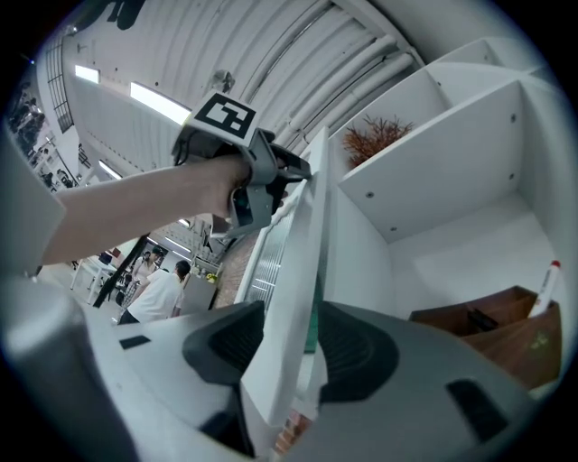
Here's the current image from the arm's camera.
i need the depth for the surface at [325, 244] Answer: 16.0 cm or so.
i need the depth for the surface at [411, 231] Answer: 26.6 cm or so.
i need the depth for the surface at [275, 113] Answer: 111.9 cm or so.
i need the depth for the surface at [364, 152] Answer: 28.7 cm or so.
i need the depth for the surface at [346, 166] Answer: 30.3 cm or so.
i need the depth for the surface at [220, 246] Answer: 345.9 cm or so.
